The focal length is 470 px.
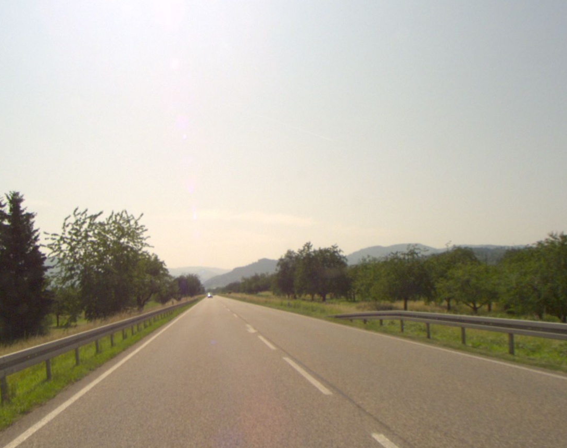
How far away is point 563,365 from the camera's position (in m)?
11.3

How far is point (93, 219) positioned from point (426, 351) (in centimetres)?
2847

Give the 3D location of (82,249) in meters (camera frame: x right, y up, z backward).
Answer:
(-15.70, -1.84, -34.66)

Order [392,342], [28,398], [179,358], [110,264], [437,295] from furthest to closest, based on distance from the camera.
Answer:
[437,295] → [110,264] → [392,342] → [179,358] → [28,398]

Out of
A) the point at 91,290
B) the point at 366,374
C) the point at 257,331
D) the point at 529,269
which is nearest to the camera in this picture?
the point at 366,374

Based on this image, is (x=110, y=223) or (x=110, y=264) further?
(x=110, y=223)

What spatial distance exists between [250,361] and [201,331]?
916 centimetres

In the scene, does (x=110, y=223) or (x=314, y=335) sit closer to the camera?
(x=314, y=335)

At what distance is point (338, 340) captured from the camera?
15449 millimetres

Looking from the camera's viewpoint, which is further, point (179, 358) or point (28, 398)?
point (179, 358)

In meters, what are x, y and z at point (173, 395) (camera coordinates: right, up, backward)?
(-1.85, -2.81, -7.34)

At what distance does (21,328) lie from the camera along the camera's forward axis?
42.5m

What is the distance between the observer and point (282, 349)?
13569mm

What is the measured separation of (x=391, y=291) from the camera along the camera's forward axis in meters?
57.6

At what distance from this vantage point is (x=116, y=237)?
1428 inches

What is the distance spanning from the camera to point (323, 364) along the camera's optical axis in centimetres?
1049

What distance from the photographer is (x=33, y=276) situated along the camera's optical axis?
43.5 m

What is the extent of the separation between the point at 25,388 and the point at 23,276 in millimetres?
39730

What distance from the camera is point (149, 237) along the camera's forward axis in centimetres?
3824

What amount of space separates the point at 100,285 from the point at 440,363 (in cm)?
2635

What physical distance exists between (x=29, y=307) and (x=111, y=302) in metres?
15.8

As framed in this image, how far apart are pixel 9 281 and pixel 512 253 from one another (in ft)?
193

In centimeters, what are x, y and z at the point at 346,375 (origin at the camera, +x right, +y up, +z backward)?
(116, -296, -928)
